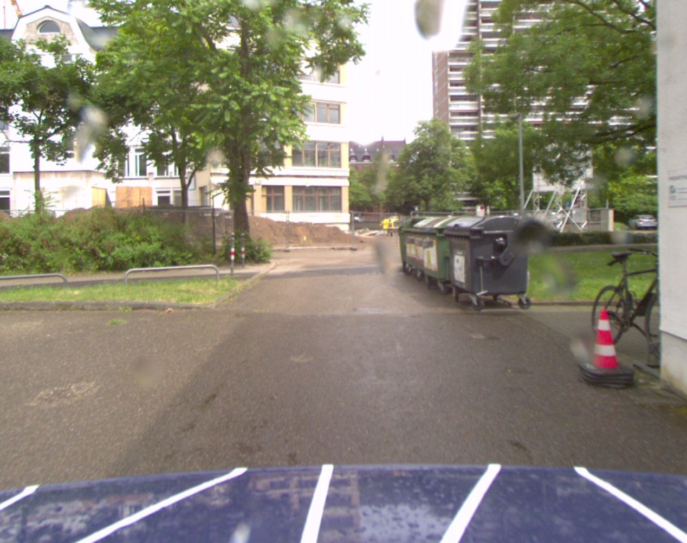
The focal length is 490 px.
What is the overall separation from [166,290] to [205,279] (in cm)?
235

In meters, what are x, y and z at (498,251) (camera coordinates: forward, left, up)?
(7.33, -2.27, 0.32)

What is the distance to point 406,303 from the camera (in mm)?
10244

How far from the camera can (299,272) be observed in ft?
49.3

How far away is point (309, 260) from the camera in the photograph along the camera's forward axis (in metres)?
19.5

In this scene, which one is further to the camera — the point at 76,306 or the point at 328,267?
the point at 328,267

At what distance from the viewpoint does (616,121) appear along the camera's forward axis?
16.5 m

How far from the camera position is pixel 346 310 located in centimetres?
941

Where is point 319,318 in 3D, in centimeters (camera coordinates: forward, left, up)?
(863, 41, -79)

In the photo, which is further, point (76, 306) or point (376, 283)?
point (376, 283)

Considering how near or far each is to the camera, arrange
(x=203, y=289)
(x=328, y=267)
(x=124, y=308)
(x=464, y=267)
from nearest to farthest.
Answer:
(x=464, y=267)
(x=124, y=308)
(x=203, y=289)
(x=328, y=267)

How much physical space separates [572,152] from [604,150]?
11.9 ft

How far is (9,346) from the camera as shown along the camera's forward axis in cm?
641

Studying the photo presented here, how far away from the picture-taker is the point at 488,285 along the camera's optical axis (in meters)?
7.47

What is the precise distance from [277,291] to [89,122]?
8331mm

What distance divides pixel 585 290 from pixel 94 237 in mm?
12450

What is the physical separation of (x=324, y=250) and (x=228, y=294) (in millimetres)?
16212

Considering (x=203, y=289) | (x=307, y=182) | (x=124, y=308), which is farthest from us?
(x=307, y=182)

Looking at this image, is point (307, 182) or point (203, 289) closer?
point (203, 289)

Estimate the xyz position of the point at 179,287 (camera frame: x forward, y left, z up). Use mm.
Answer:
(10839, 3624, -328)

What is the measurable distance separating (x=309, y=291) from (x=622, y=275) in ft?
26.1

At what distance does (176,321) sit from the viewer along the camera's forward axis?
7744 mm

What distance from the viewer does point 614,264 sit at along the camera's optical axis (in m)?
16.1
